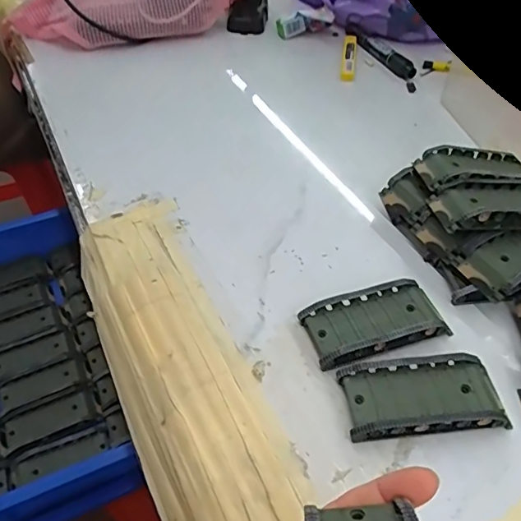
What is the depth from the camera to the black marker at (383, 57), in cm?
60.4
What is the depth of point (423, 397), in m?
0.29
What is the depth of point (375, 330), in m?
0.32
